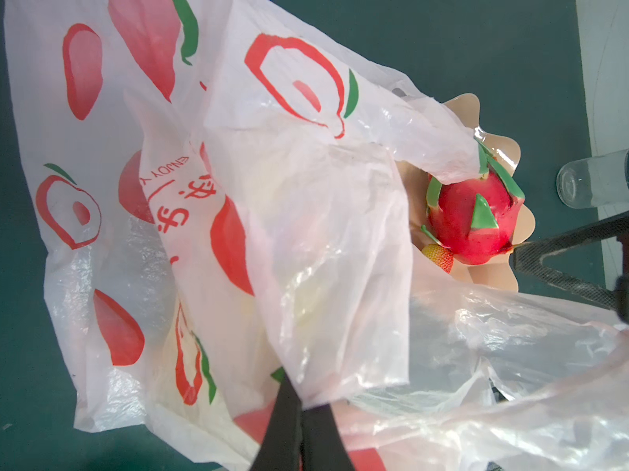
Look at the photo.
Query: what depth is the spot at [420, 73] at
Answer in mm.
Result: About 380 mm from the camera.
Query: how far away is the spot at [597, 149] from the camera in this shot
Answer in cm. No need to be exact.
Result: 64 cm, roughly.
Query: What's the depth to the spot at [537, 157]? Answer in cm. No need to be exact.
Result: Looks like 50 cm.
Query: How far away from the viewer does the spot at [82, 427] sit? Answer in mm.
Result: The depth is 193 mm.
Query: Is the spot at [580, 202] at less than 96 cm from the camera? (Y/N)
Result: Y
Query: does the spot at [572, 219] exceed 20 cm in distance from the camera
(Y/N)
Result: Y
